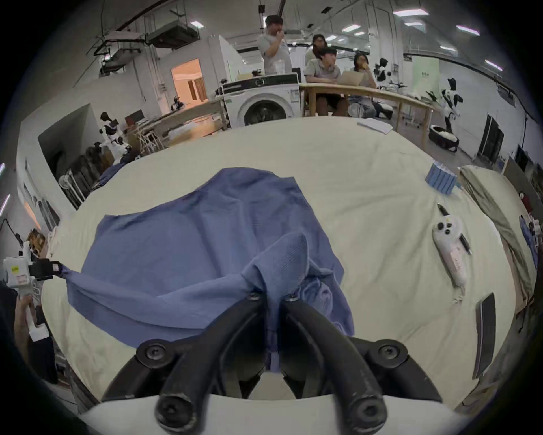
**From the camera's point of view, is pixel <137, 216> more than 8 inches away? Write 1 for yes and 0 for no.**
1

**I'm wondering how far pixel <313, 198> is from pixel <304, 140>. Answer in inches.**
12.2 inches.

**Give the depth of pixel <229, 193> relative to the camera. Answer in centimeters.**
29.8 centimeters.

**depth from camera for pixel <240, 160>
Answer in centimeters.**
45.6 centimeters.

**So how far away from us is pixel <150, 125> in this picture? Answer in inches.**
42.2 inches.

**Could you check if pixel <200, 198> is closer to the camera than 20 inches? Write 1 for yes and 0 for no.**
1

